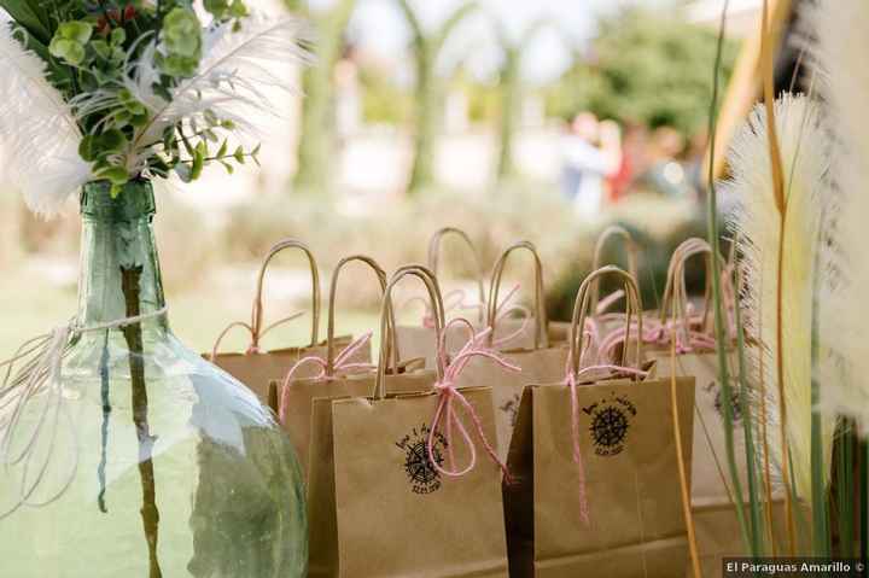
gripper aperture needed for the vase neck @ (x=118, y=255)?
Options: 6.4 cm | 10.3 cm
6.4 cm
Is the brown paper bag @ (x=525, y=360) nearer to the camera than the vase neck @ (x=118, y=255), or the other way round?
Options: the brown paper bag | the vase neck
the vase neck
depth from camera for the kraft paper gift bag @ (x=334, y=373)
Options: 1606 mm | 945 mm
1606 mm
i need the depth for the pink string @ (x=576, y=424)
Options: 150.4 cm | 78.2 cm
150.4 cm
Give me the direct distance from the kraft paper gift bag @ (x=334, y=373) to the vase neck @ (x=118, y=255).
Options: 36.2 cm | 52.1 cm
36.2 cm
